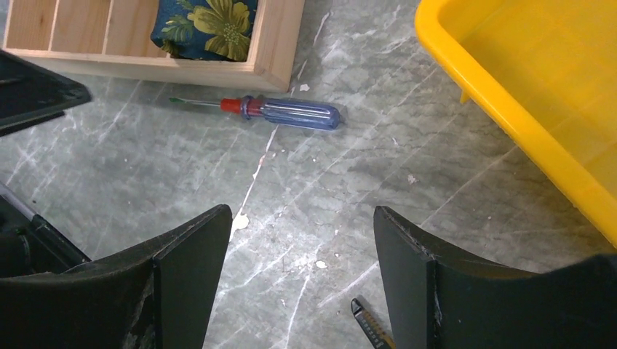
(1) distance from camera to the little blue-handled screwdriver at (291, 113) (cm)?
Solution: The depth is 24 cm.
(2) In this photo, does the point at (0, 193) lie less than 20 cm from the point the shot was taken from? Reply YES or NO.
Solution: NO
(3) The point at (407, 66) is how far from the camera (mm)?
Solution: The point at (407, 66) sits about 230 mm away.
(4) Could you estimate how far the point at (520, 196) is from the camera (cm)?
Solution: Somewhere near 20 cm.
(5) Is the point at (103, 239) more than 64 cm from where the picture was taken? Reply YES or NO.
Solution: NO
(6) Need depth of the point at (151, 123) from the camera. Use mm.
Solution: It's 318 mm away.
